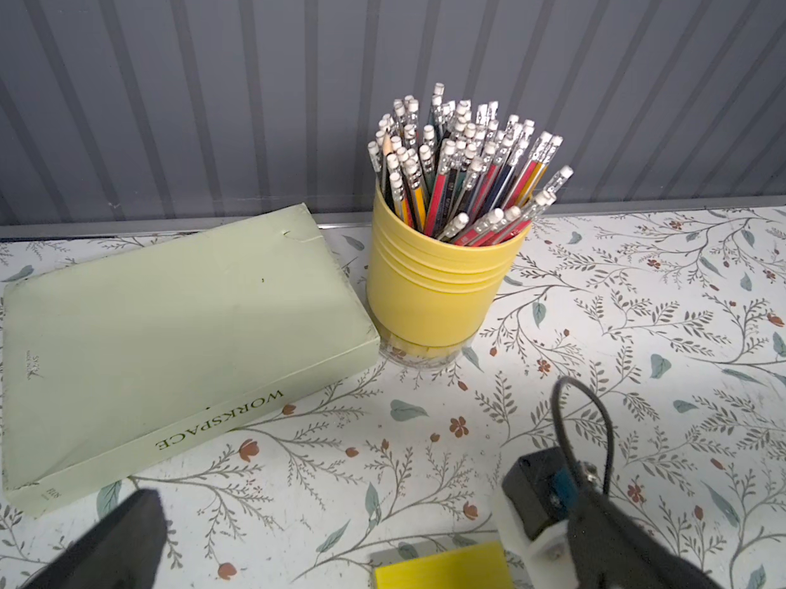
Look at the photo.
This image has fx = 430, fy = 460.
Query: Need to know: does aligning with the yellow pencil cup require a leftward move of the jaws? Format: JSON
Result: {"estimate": false}
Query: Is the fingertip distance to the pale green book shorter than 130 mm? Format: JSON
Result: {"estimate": false}
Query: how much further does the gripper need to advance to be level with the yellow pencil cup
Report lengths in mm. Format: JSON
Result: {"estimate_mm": 200}
